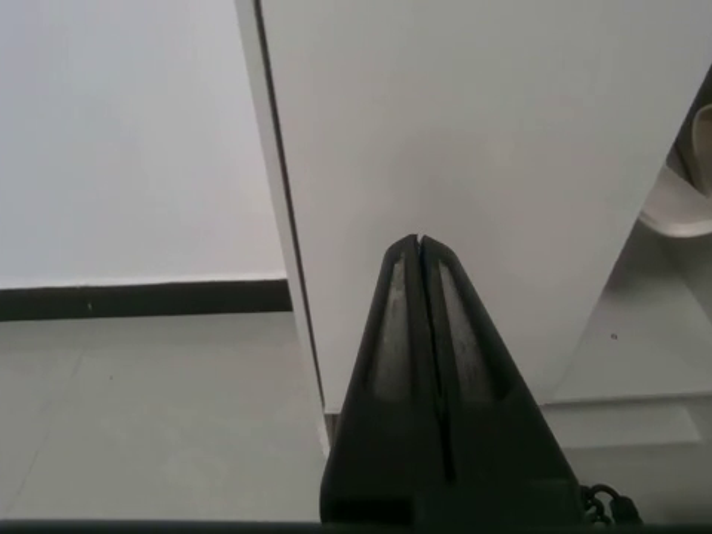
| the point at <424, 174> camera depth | 34.0cm |
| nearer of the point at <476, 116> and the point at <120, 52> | the point at <476, 116> |
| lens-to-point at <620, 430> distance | 70.6cm |
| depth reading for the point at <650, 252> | 76.0cm |
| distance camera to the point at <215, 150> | 68.0cm |
